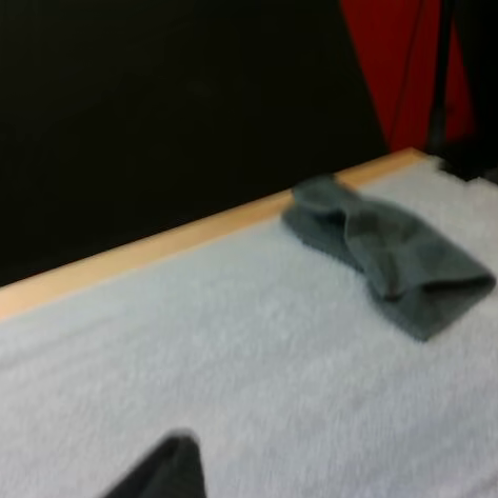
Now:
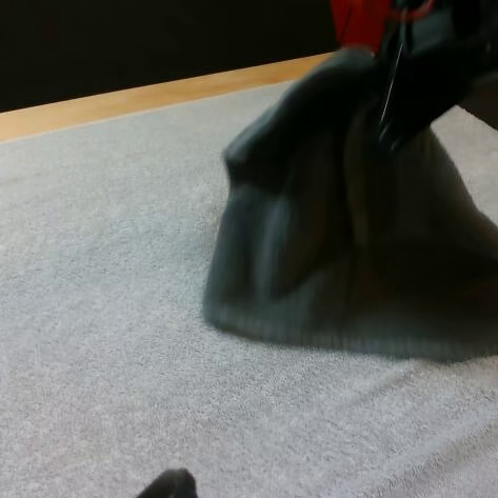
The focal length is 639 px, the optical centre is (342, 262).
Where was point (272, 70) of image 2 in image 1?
hidden
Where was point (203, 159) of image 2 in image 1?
[271, 278]
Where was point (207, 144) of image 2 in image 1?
[274, 263]
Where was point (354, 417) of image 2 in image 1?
out of view
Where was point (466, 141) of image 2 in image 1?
out of view
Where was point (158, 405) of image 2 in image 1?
out of view
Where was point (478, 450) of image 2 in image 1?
out of view
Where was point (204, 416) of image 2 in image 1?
out of view
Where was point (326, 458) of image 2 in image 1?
out of view
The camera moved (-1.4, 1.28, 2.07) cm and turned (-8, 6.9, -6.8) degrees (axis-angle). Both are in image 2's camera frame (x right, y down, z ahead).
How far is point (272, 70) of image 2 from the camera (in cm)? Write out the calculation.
Match in image 1: hidden, so can't triangulate
Estimated depth ≈ 87.3 cm
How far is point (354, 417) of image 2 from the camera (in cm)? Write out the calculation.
Match in image 1: out of view, so can't triangulate
Estimated depth ≈ 48.2 cm
